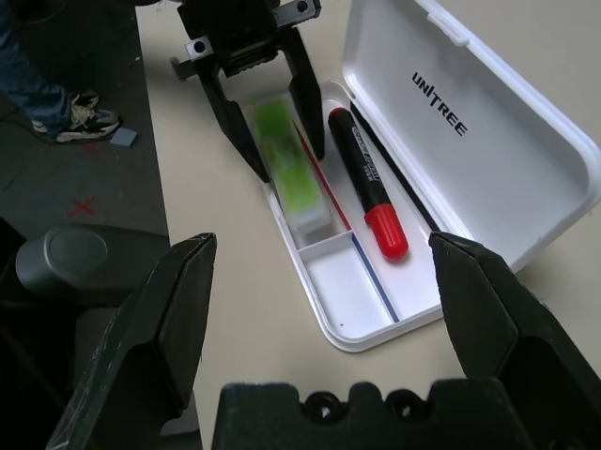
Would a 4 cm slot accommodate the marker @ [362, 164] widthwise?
yep
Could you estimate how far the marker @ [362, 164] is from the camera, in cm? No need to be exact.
24 cm
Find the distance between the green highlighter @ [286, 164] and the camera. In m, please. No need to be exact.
0.23 m
